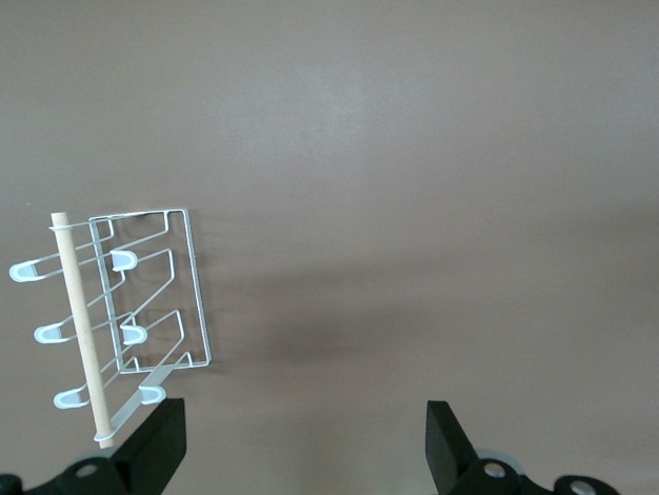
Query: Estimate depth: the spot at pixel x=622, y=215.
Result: approximately 22.1 inches
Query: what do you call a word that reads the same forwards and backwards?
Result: it's called a palindrome, like 'level'.
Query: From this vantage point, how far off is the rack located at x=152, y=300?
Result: approximately 22.8 inches
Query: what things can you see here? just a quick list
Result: a white wire rack, two black gripper fingers, a plain surface
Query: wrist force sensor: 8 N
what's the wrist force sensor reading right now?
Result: the wrist force sensor reads 8 newtons.
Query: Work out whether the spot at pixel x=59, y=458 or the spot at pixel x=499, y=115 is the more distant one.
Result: the spot at pixel x=59, y=458
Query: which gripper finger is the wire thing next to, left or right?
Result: the left one
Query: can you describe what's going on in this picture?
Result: a white wire rack with several rounded tabs and a pale rod sits on the left side of a plain greyish-brown surface. two black gripper fingers reach in from the bottom corners. the rest of the surface is empty apart from some soft shadows and a faint shine.
